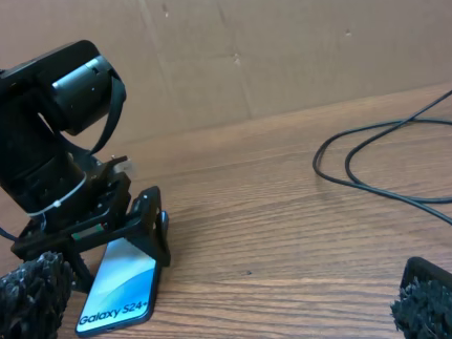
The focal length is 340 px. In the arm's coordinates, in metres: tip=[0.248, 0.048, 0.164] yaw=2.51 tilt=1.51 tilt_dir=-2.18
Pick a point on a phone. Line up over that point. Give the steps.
Phone: at (119, 306)
Going straight down, the gripper lands: below the image
Error right in the image ≈ -0.170 m
Error up in the image ≈ 0.146 m
Image right, in the arm's axes = (cos(yaw), sin(yaw)) = (cos(2.51), sin(2.51)) = (-0.807, 0.590)
Image up, in the arm's axes = (-sin(yaw), cos(yaw)) = (-0.590, -0.807)
Move = error right × image right + error up × image up = -0.170 × (-0.807, 0.590) + 0.146 × (-0.590, -0.807) = (0.051, -0.218) m
Target = tip + move = (0.248, 0.048) + (0.051, -0.218) = (0.299, -0.170) m
Distance to move = √(0.051² + (-0.218)²) = 0.224 m
Lined up before the move (within 0.02 m)? 0.224 ≥ 0.02, so no
